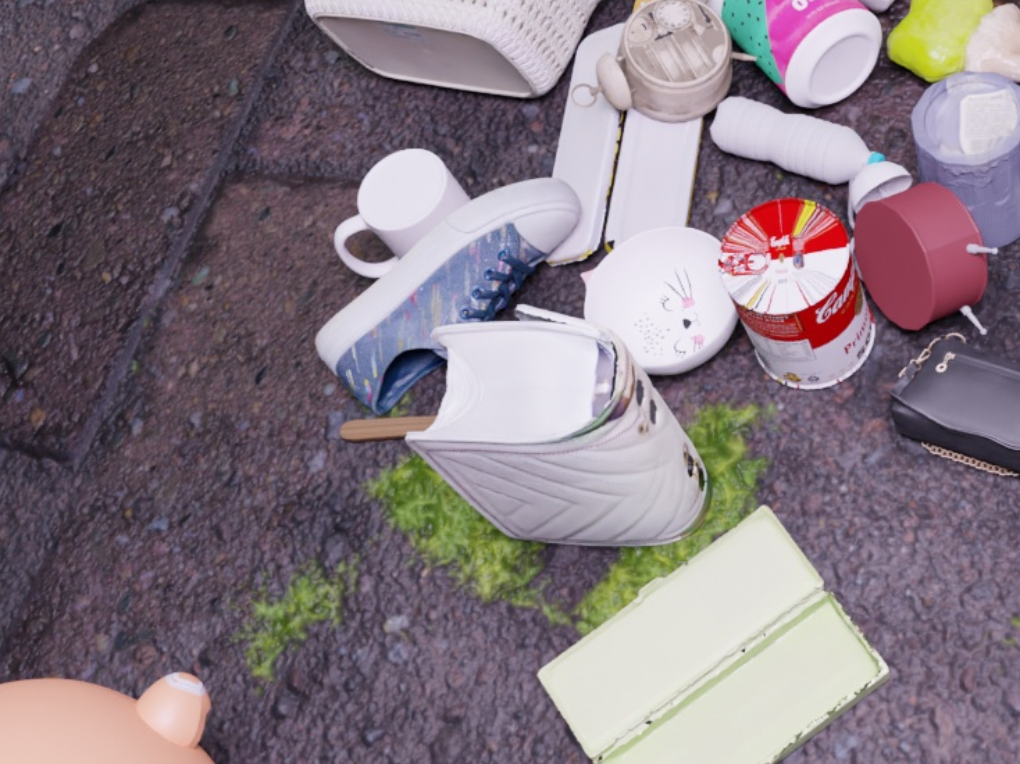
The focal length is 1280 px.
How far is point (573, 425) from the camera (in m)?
0.768
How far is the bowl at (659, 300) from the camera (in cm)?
92.6
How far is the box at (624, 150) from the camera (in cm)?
101.0
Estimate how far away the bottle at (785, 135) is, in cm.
96.9
